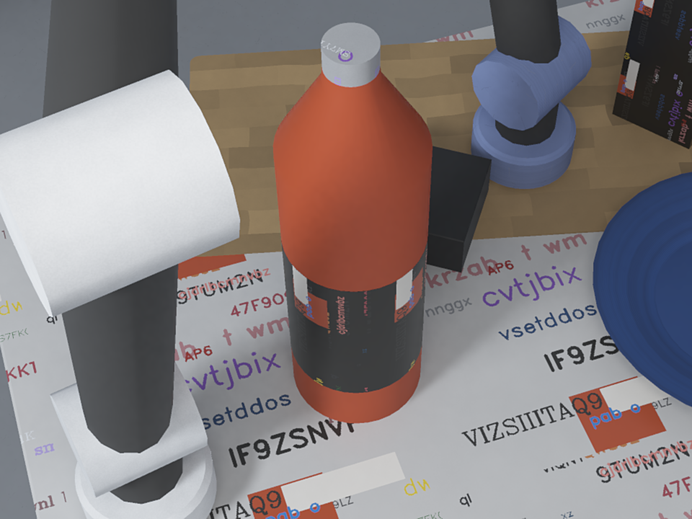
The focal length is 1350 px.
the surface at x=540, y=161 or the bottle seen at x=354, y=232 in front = The bottle seen at x=354, y=232
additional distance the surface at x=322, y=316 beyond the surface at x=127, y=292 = 30.2 cm
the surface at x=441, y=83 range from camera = 108.9 cm
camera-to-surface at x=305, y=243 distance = 76.1 cm
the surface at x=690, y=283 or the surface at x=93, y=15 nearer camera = The surface at x=93, y=15
